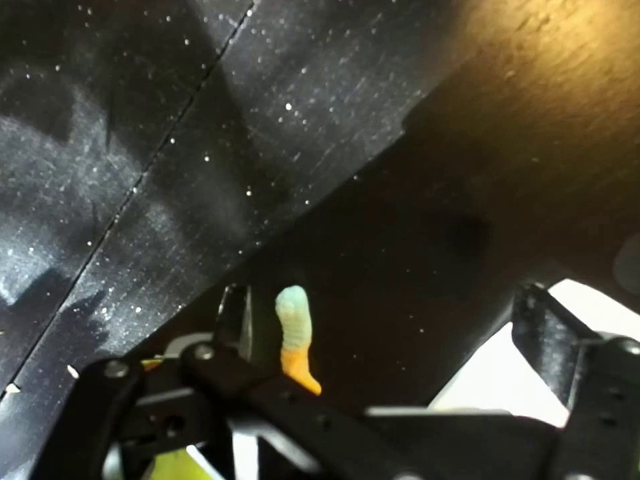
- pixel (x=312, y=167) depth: 0.16 metres
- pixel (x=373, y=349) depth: 0.20 metres
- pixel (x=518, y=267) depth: 0.18 metres
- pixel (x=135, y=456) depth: 0.10 metres
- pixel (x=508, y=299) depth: 0.19 metres
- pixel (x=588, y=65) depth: 0.15 metres
